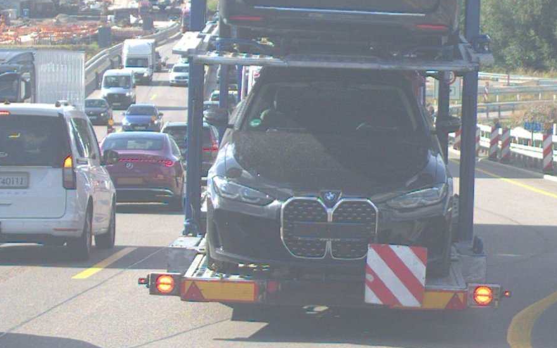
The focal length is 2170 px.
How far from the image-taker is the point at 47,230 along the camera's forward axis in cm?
2411

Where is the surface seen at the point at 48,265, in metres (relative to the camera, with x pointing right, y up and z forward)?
(-2.61, -1.04, 24.65)

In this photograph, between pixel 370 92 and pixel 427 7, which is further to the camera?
pixel 370 92

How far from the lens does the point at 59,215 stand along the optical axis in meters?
24.2

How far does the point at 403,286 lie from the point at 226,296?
50.1 inches

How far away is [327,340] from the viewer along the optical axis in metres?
15.9

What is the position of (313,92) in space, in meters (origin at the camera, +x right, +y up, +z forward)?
(0.27, 0.64, 17.23)

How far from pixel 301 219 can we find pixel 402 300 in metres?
0.91

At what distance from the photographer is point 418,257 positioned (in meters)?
15.3

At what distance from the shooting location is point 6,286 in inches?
837

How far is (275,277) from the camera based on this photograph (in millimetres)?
16062

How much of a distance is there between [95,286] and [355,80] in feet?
19.1

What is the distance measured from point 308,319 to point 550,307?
112 inches

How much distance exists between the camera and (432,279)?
15.3 meters

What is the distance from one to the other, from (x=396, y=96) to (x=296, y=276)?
64.9 inches

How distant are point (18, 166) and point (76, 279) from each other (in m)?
2.31

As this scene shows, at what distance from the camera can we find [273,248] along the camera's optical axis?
15.5 meters

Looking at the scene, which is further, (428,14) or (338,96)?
(338,96)

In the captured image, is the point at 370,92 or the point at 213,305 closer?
the point at 213,305

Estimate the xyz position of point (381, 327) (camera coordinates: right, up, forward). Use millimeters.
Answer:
(829, -1221, 17437)

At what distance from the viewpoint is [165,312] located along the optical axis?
18386 mm
